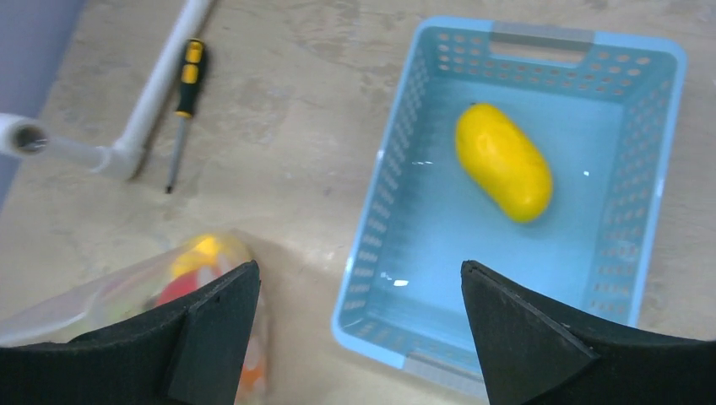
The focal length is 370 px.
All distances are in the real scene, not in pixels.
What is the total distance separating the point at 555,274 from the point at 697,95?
0.708ft

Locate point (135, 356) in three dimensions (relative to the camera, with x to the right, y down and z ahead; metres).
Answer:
(-0.043, 0.028, 0.068)

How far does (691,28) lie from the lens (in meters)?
0.352

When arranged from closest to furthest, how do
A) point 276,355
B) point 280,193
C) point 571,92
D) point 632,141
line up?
point 632,141 → point 571,92 → point 276,355 → point 280,193

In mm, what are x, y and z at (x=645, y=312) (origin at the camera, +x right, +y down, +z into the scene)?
(247, 92, 319)

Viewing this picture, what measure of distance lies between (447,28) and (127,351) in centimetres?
33.5

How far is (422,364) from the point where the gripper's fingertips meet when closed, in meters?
0.164

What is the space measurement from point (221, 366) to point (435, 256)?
283 millimetres

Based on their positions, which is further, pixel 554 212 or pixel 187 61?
pixel 187 61

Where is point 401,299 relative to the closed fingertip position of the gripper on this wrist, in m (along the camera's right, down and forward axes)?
(0.039, 0.065, 0.219)

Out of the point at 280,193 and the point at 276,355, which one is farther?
the point at 280,193

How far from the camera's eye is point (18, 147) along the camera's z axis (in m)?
0.324

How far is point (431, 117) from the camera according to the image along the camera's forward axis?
394 millimetres

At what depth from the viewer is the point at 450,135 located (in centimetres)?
38.6

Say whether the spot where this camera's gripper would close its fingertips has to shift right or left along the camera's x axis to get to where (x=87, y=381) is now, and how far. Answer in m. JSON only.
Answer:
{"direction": "left", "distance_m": 0.041}

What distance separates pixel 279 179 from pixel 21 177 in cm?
40.7

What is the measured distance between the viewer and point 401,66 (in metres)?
0.416

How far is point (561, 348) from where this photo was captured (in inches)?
2.94

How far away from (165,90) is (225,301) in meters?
0.453

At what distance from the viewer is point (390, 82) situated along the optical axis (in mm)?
415

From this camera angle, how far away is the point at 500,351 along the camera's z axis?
10.8 centimetres

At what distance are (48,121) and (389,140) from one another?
0.532 m

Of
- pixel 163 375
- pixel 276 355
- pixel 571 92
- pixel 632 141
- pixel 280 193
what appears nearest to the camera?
pixel 163 375

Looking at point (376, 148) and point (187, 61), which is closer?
point (376, 148)

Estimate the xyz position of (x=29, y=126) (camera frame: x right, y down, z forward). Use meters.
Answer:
(-0.301, -0.073, 0.326)

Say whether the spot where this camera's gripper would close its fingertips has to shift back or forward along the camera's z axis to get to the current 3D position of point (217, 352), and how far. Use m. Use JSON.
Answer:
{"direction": "back", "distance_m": 0.044}

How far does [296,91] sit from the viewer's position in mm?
441
